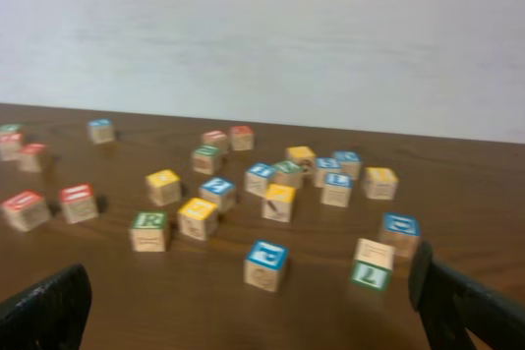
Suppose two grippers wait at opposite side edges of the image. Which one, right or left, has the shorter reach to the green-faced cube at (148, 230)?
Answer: Left.
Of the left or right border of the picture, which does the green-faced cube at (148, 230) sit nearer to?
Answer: Left.
